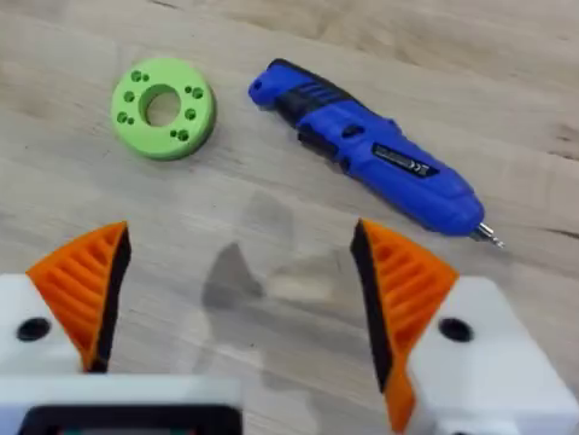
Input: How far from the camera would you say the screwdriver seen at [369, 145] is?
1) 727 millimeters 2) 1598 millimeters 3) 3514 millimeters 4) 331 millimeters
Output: 4
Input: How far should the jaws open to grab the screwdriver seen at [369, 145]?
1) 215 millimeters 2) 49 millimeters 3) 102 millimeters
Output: 2
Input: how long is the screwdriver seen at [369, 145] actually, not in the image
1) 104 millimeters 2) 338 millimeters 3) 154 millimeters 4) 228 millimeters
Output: 4
